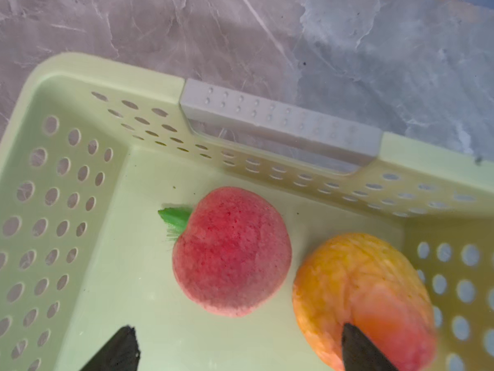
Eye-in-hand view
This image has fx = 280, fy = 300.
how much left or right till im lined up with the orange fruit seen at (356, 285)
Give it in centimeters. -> Maybe 4.9 cm to the right.
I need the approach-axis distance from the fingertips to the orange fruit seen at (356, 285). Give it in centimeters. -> Around 2.5 cm forward.
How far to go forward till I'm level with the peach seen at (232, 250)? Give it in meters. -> The peach seen at (232, 250): 0.035 m.
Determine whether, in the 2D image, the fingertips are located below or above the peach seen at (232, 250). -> In the 2D image, the fingertips are below the peach seen at (232, 250).
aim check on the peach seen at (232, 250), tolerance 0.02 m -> Yes.
